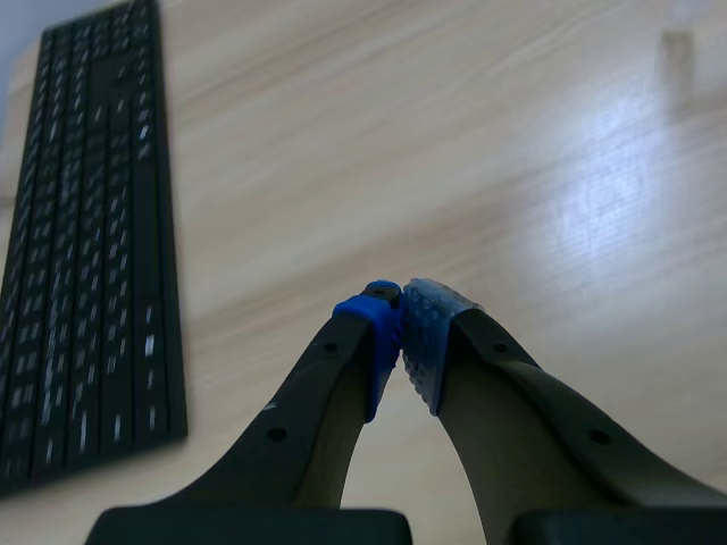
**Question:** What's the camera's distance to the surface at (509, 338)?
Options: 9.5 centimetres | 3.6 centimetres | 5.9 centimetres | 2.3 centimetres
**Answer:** 9.5 centimetres

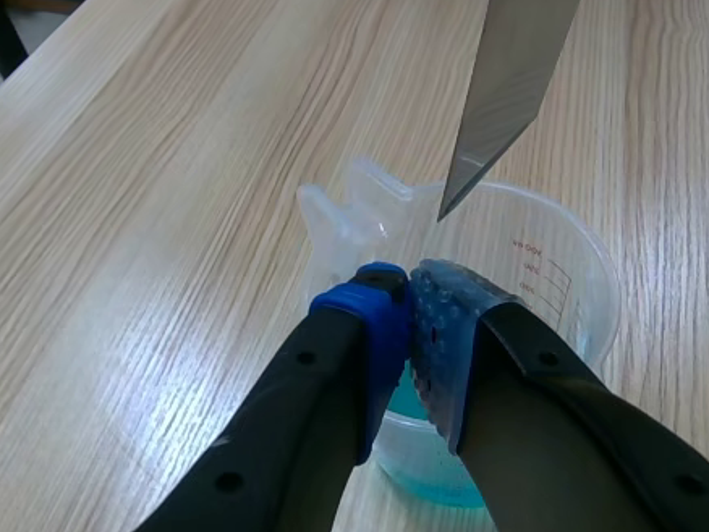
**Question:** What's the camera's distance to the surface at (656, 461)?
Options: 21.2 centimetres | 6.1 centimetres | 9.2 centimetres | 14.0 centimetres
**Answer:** 6.1 centimetres

